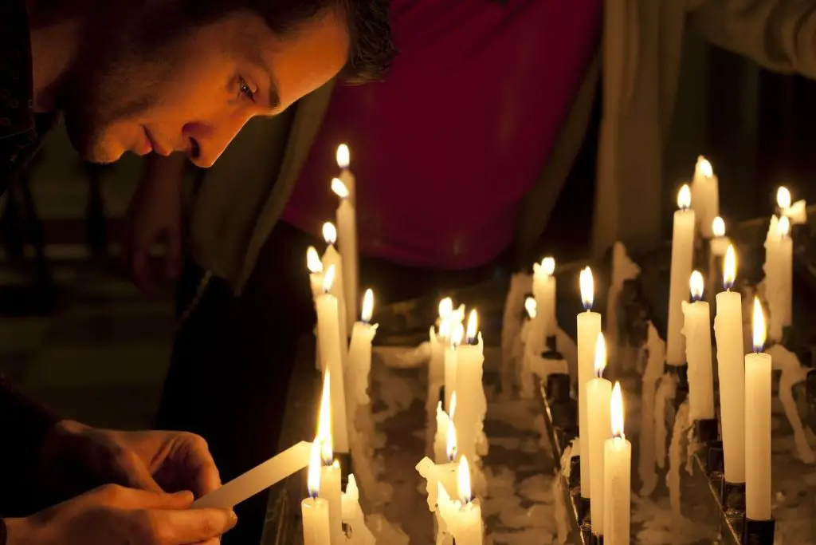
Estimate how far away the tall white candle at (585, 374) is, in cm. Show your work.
Opposite edges: (589, 266), (589, 496)
True size ≈ 20.8 cm
Size in the image = 496 - 266 = 230 px
Focal length ≈ 2530 px
Depth = focal length · true size / size in the image = 2530 · 20.8 / 230 = 228.8 cm
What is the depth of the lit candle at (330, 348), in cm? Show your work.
Opposite edges: (326, 271), (342, 453)
True size ≈ 17.5 cm
Size in the image = √((342 - 326)² + (453 - 271)²) = 183 px
Depth = focal length · true size / size in the image = 2530 · 17.5 / 183 = 241.9 cm
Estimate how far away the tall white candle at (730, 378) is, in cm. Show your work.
Opposite edges: (727, 246), (739, 483)
True size ≈ 21.3 cm
Size in the image = √((739 - 727)² + (483 - 246)²) = 237 px
Depth = focal length · true size / size in the image = 2530 · 21.3 / 237 = 227.4 cm
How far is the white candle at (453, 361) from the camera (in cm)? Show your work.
Opposite edges: (458, 322), (444, 406)
True size ≈ 8.1 cm
Size in the image = √((458 - 444)² + (406 - 322)²) = 85 px
Depth = focal length · true size / size in the image = 2530 · 8.1 / 85 = 241.1 cm
